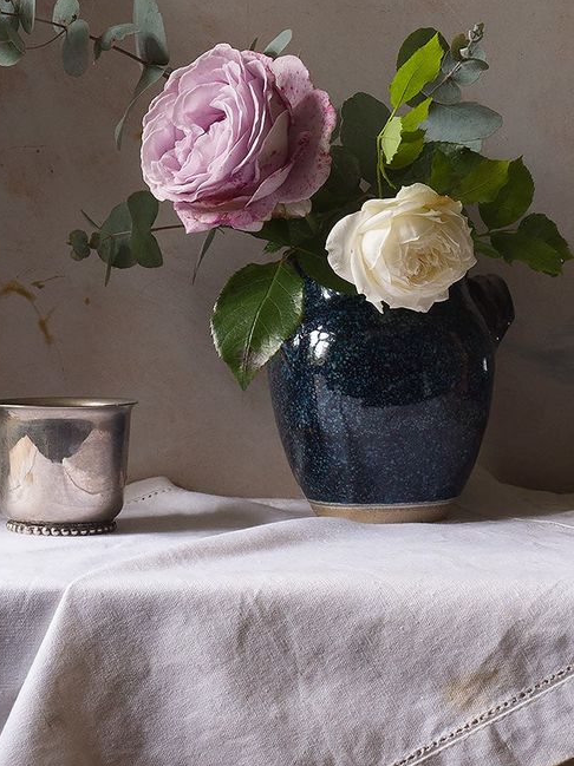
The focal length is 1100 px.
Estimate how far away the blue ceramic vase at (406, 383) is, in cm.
82.5
